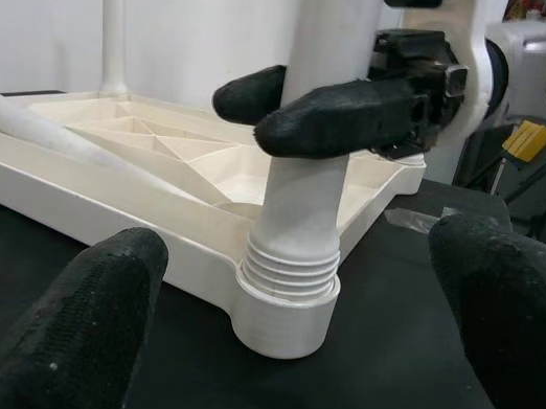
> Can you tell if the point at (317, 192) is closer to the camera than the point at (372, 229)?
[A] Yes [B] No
A
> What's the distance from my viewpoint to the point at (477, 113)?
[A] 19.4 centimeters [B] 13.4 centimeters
A
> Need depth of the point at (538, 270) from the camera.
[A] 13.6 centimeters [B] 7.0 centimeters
B
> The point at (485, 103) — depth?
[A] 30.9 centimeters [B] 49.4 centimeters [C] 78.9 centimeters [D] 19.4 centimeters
D
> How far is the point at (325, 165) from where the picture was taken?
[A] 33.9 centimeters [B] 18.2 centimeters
B
